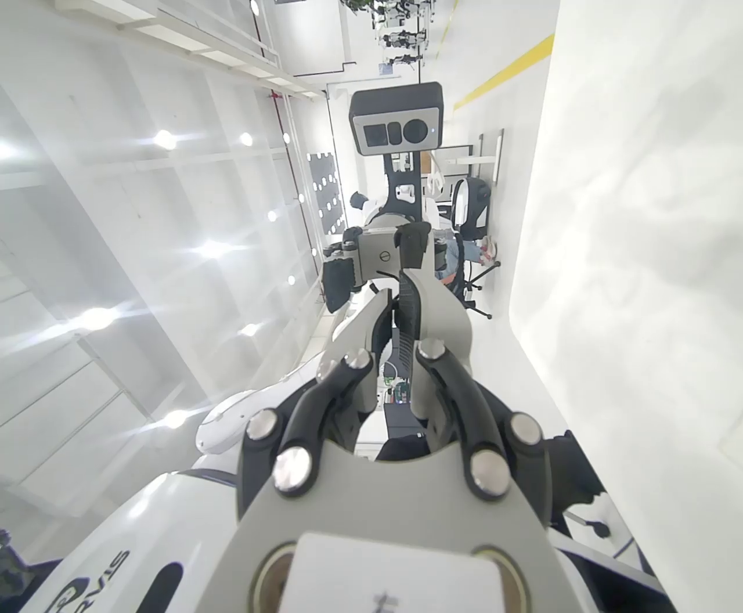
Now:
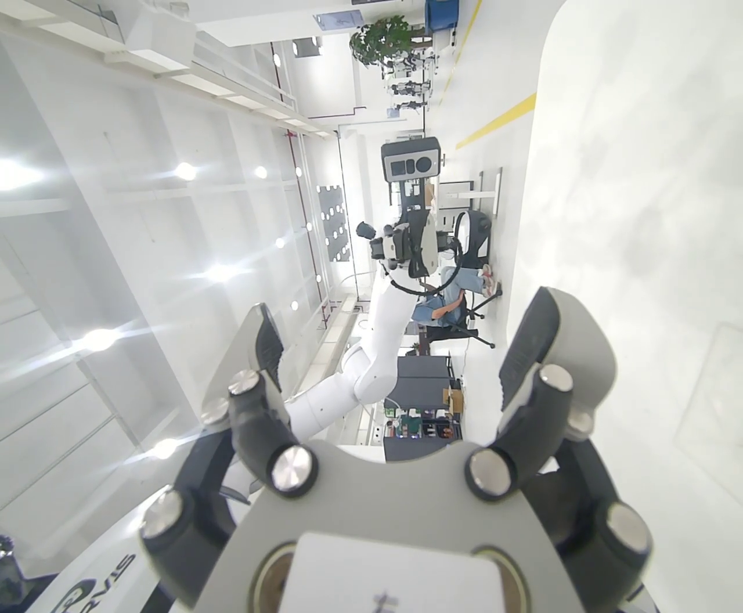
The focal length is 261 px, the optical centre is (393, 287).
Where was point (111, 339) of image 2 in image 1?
[109, 318]
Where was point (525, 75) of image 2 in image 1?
[533, 19]
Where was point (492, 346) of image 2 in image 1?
[489, 317]
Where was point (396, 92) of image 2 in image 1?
[388, 43]
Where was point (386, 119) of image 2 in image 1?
[379, 77]
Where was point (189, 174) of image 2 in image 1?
[169, 143]
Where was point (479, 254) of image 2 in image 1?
[478, 224]
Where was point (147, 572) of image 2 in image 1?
[142, 569]
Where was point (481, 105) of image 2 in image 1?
[483, 57]
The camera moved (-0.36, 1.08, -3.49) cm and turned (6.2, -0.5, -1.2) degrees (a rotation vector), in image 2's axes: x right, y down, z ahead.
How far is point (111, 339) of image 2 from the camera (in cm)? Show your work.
In image 1: (109, 318)
Lens distortion: small
Corrected for the turn = (109, 318) rotated by (-6.2, 0.5, 1.2) degrees = (108, 341)
Shift in x = 108 - 111 = -3 px, too small to triangulate
Depth by eye ≈ 330.0 cm
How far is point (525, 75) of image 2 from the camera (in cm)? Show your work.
In image 1: (533, 19)
Lens distortion: small
Corrected for the turn = (533, 19) rotated by (-6.2, 0.5, 1.2) degrees = (527, 73)
Shift in x = 527 - 525 = 2 px, too small to triangulate
Depth by eye ≈ 197.2 cm
